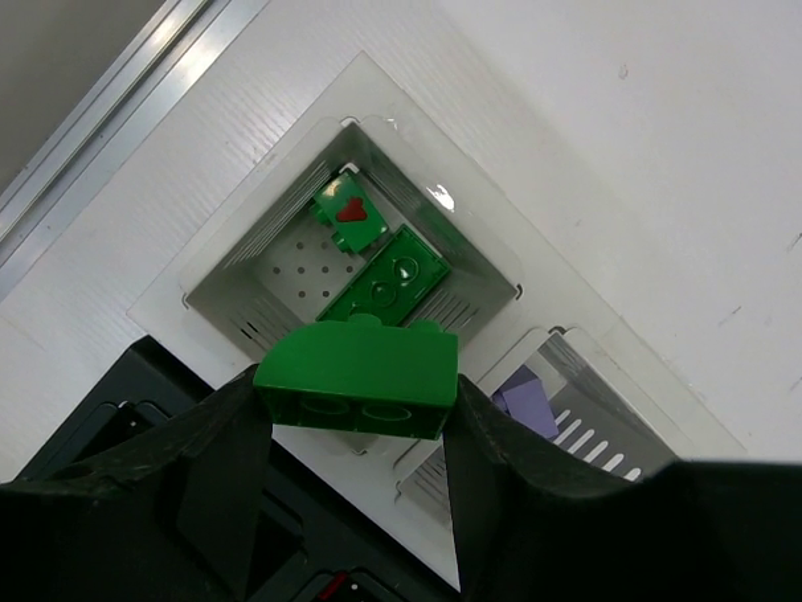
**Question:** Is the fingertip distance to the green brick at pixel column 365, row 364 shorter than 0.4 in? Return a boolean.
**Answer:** False

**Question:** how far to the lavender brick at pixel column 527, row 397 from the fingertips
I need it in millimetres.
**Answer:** 127 mm

